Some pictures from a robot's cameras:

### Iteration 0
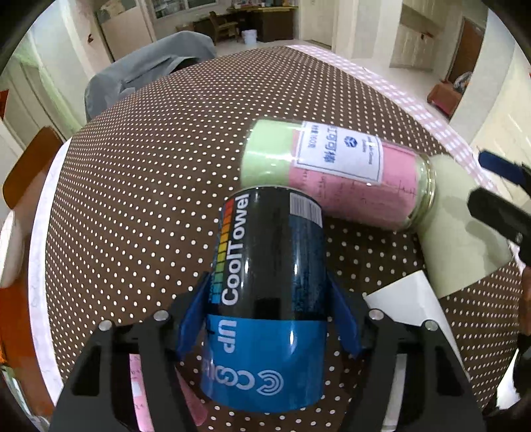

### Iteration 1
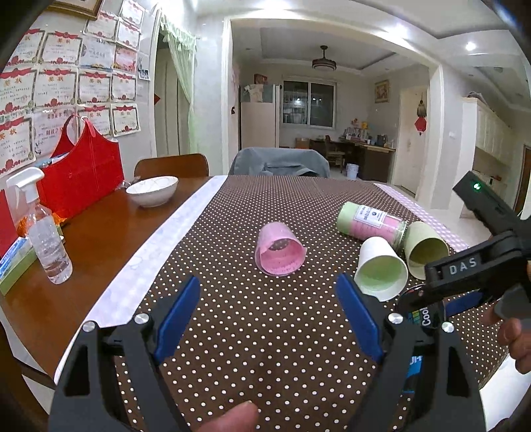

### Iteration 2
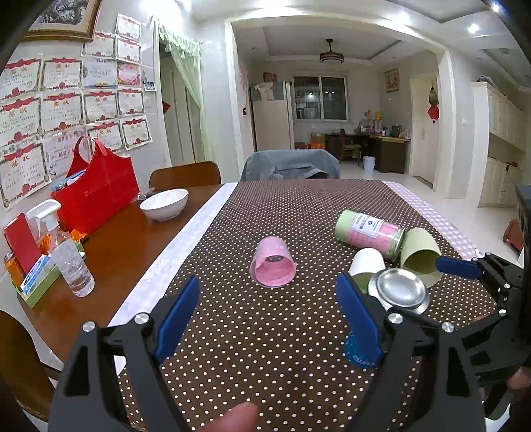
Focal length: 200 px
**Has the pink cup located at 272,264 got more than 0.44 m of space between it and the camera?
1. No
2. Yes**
1

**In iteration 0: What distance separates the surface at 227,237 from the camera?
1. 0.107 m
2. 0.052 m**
1

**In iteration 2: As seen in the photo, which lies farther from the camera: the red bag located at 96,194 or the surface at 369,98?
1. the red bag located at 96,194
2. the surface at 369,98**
2

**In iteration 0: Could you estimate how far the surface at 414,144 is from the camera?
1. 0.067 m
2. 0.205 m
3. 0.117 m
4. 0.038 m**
2

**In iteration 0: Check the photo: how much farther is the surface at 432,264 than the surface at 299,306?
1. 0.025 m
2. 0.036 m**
2

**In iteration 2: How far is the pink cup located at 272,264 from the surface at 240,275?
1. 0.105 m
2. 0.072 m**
2

